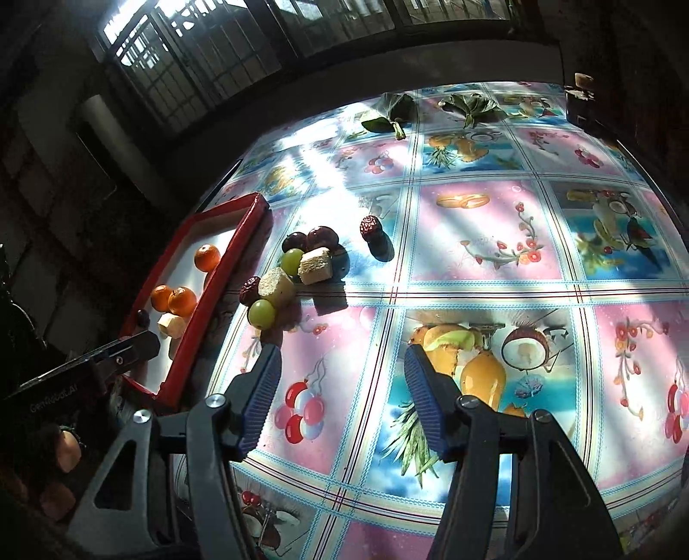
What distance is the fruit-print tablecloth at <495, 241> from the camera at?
184 mm

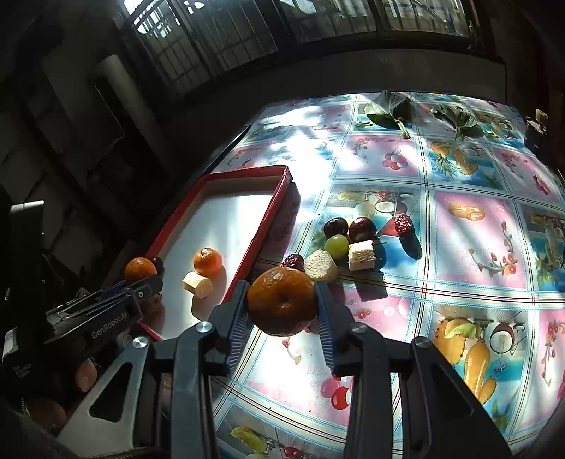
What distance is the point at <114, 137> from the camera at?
1247 mm

